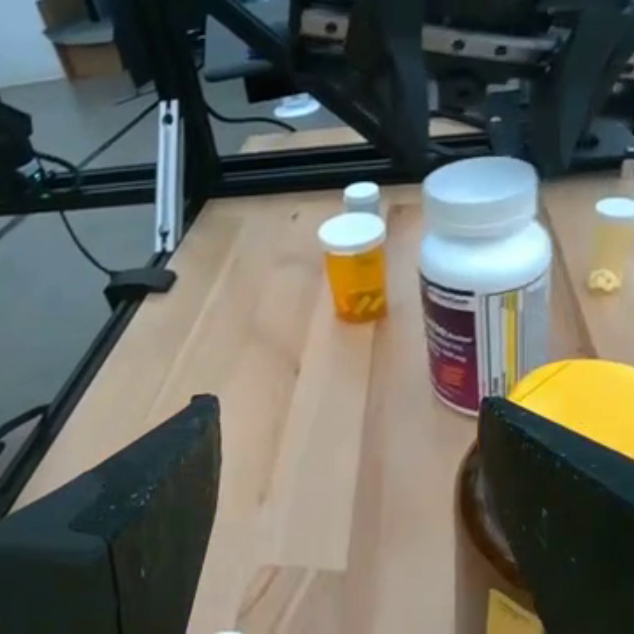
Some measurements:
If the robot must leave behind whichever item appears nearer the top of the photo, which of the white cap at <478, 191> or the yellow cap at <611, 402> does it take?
the yellow cap

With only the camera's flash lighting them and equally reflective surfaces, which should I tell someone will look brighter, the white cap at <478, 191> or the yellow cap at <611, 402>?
the yellow cap

